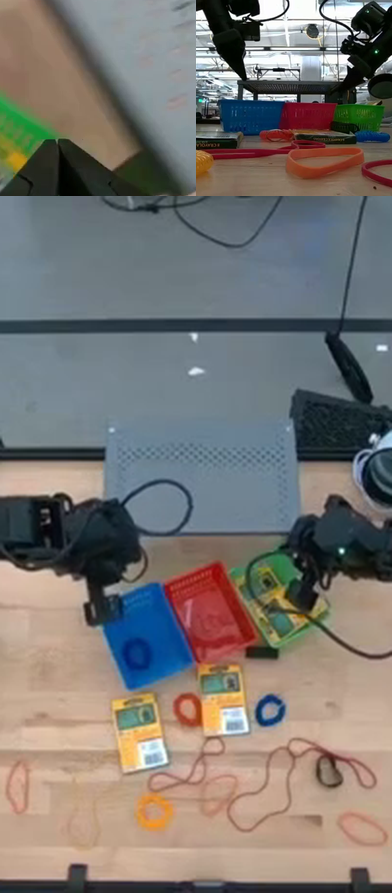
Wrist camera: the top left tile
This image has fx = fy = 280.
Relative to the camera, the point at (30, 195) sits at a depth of 0.06 m.
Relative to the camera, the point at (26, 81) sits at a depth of 0.24 m.
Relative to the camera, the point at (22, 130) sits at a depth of 0.17 m.
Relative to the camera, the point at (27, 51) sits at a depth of 0.25 m.
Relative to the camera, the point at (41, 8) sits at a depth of 0.28 m.
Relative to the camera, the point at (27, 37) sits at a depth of 0.26 m.
